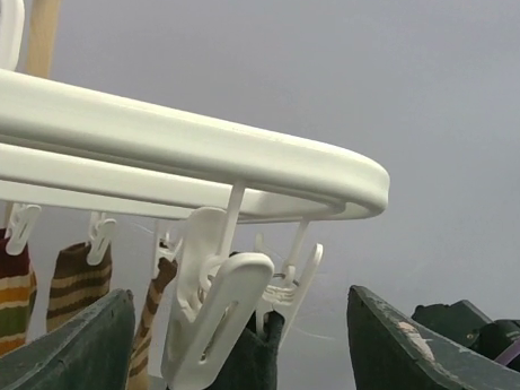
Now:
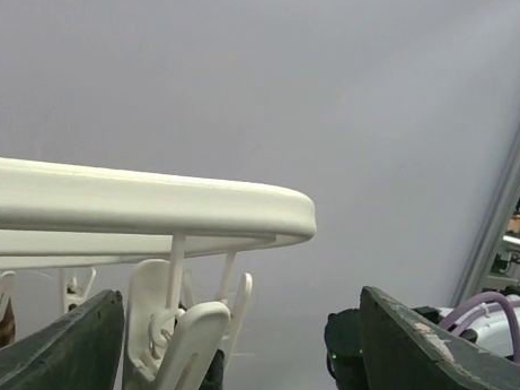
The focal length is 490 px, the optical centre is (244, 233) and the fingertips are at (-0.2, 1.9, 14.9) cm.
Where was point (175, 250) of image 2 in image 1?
[232, 200]
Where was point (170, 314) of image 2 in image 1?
[218, 261]
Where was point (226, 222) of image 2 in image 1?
[285, 177]
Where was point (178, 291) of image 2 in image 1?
[229, 241]
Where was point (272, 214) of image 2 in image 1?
[337, 177]
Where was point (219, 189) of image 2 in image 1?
[282, 143]
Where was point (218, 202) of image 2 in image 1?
[279, 157]
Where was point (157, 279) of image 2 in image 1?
[213, 228]
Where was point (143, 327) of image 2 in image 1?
[193, 272]
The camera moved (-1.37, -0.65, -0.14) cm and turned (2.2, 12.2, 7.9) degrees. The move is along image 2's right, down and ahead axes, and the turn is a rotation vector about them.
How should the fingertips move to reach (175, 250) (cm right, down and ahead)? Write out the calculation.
Same point in image 1: (232, 200)
Lens distortion: small
Corrected for the turn = (232, 200) rotated by (-2.2, -12.2, -7.9) degrees = (123, 228)
Disparity in x = 123 - 175 = -52 px
Pixels from centre = 123 - 244 = -121 px
Depth = (focal length * move right - pixels from centre * move ahead) / disparity = (490 * (-1.37) - (-121) * (-0.14)) / (-52) = (-671.3 - 16.94) / (-52) = -688.24 / (-52) = 13.2 cm
Right of the camera = (x - centre x) * depth / focal length = (175 - 244) * 13.2 / 490 = -1.9 cm
Down from the camera = (y - centre y) * depth / focal length = (250 - 233) * 13.2 / 490 = 0.5 cm
From the fingertips = (right, down, depth) - fingertips = (-1.9, 0.5, 13.2) - (-0.2, 1.9, 14.9) = (-1.7, -1.4, -1.7) cm
Would closing now pinch that exact spot? no
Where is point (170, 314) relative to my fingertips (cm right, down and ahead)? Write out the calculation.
Same point in image 1: (218, 261)
Lens distortion: small
Corrected for the turn = (218, 261) rotated by (-2.2, -12.2, -7.9) degrees = (116, 292)
Disparity in x = 116 - 170 = -54 px
Pixels from centre = 116 - 244 = -128 px
Depth = (focal length * move right - pixels from centre * move ahead) / disparity = (490 * (-1.37) - (-128) * (-0.14)) / (-54) = (-671.3 - 17.92) / (-54) = -689.22 / (-54) = 12.8 cm
Right of the camera = (x - centre x) * depth / focal length = (170 - 244) * 12.8 / 490 = -1.9 cm
Down from the camera = (y - centre y) * depth / focal length = (314 - 233) * 12.8 / 490 = 2.1 cm
From the fingertips = (right, down, depth) - fingertips = (-1.9, 2.1, 12.8) - (-0.2, 1.9, 14.9) = (-1.7, 0.2, -2.1) cm
Would closing now pinch that exact spot? maybe
